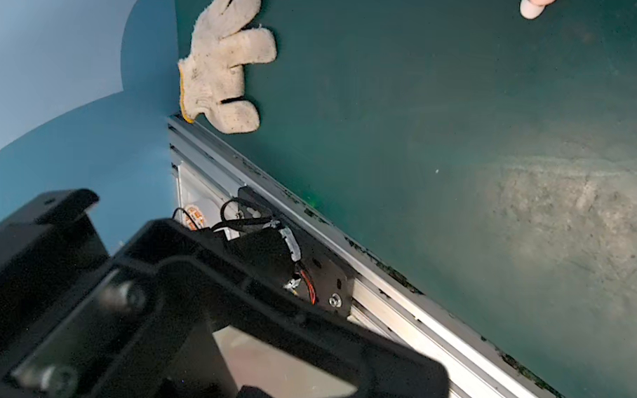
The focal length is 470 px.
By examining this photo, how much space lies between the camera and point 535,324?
298 millimetres

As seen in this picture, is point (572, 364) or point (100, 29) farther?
point (100, 29)

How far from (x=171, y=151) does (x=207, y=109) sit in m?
0.199

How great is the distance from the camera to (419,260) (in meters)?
0.369

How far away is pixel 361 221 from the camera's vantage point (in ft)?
1.357

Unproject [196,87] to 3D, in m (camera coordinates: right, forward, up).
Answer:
(-0.144, 0.574, 0.124)

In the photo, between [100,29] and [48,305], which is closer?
[48,305]

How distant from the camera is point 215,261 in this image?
113mm

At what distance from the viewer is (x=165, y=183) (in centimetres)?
75.7

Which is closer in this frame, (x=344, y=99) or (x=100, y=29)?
(x=344, y=99)

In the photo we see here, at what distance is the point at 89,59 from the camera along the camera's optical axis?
2.054 feet

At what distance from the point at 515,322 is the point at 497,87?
0.145m

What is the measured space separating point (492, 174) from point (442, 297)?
10.5 cm

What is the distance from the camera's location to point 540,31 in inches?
9.96

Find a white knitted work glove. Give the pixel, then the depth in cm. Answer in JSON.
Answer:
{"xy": [227, 55], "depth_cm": 50.1}

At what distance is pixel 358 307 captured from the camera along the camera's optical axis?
449 millimetres

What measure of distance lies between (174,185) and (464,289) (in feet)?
1.804

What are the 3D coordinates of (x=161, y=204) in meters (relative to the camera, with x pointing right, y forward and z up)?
(-0.250, 0.768, -0.009)
